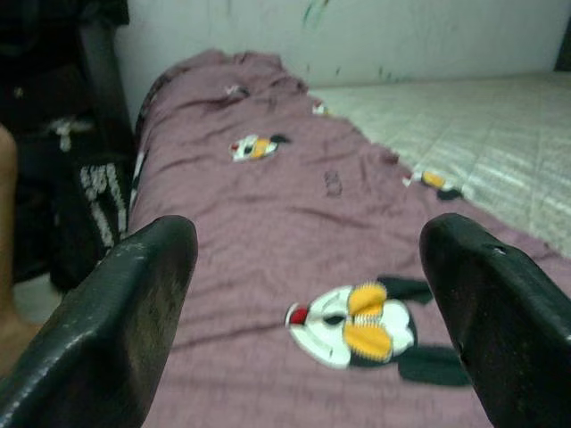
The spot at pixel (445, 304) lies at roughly 8.8 centimeters from the camera.
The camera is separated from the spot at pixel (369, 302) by 31.5 centimeters.
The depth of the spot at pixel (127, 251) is 7.2 centimeters.
